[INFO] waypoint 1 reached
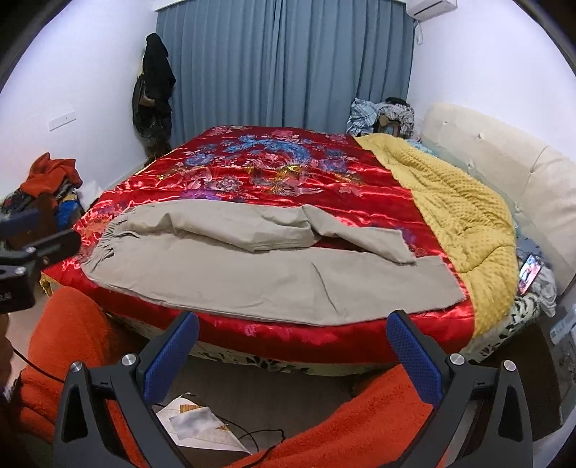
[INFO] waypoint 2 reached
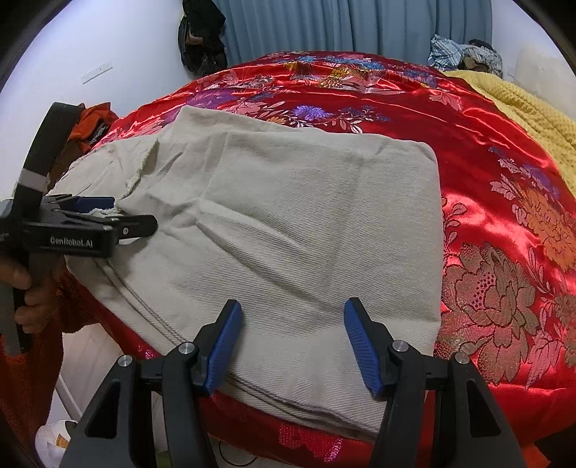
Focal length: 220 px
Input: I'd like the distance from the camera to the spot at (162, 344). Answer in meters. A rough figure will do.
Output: 0.1m
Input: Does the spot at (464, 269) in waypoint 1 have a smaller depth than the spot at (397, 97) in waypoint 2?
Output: No
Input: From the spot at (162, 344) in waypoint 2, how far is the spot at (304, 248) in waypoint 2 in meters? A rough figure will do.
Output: 0.1m
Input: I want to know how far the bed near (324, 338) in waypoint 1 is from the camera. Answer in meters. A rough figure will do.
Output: 0.4m
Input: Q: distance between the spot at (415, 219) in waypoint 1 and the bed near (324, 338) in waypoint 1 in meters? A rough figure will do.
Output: 0.5m
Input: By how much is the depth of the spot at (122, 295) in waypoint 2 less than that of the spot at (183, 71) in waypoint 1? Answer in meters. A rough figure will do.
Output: 1.7m
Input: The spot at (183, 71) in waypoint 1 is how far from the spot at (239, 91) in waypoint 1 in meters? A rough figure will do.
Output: 0.8m
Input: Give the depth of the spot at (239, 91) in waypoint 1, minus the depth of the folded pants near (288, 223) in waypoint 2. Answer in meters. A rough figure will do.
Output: 1.9m
